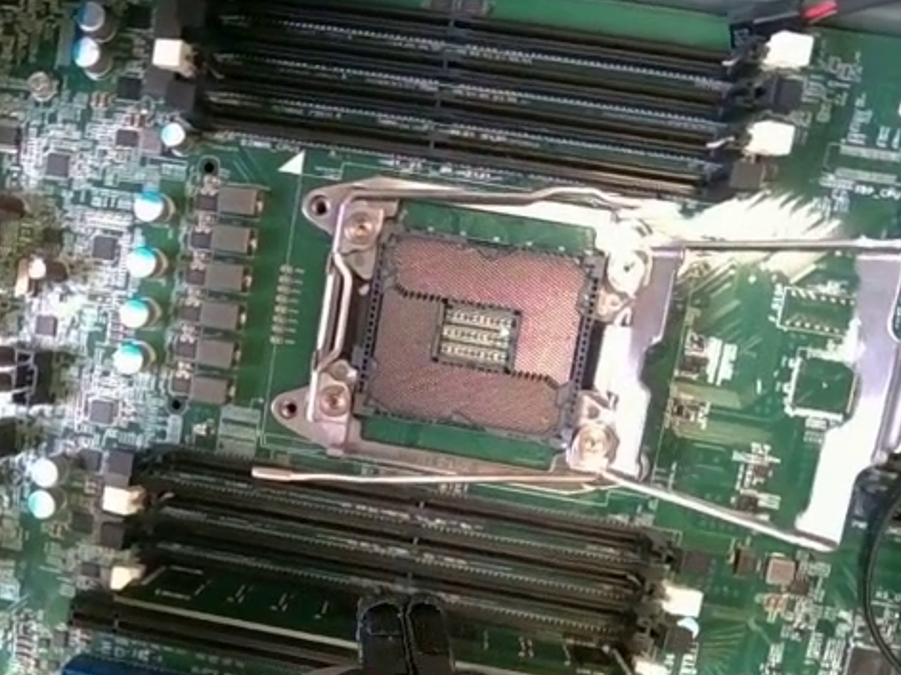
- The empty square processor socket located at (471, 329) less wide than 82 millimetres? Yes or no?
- yes
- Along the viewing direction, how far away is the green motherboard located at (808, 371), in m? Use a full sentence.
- Relative to the camera, the green motherboard located at (808, 371) sits at a depth of 0.196 metres.
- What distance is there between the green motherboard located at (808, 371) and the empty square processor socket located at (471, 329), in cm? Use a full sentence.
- A string stretched from the green motherboard located at (808, 371) to the empty square processor socket located at (471, 329) would measure 8.9 centimetres.
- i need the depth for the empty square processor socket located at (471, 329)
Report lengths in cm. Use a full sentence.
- Measured from the camera, the empty square processor socket located at (471, 329) is 20.2 centimetres away.
